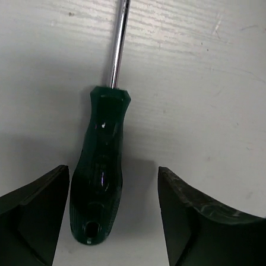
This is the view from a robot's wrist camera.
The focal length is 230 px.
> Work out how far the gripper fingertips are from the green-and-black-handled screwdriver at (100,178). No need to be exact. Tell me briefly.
Close to 1 inch.
